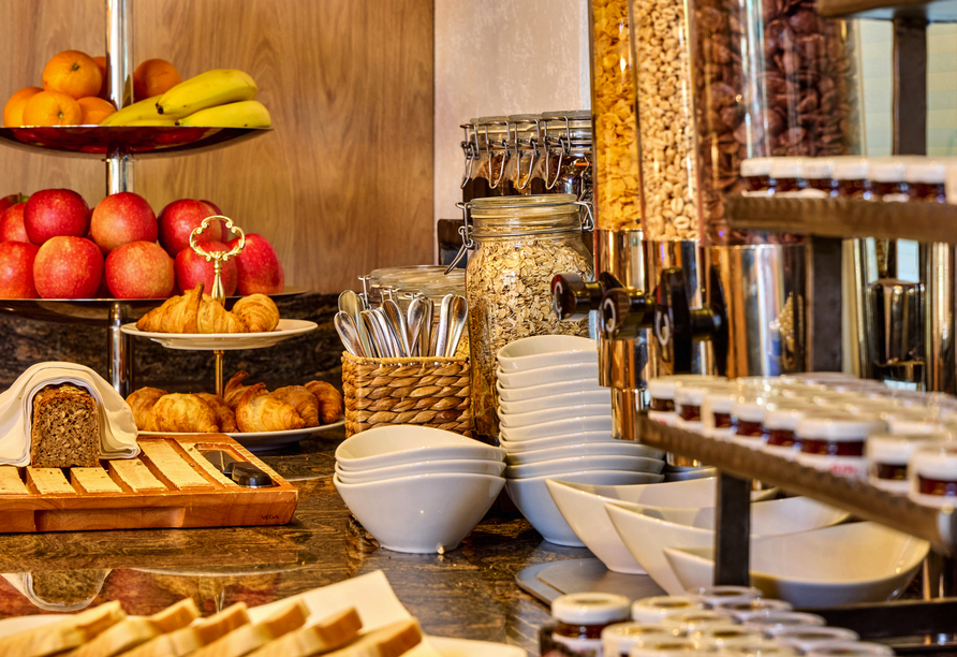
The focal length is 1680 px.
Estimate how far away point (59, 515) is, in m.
1.607
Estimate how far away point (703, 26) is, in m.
1.286
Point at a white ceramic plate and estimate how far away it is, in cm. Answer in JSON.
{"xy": [266, 437], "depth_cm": 195.0}
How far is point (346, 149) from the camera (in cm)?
290.4
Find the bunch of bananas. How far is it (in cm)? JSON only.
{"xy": [201, 103], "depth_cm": 227.2}
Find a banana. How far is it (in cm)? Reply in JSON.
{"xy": [206, 92], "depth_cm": 227.8}
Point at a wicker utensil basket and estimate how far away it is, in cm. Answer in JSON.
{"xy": [408, 393], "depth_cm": 169.3}
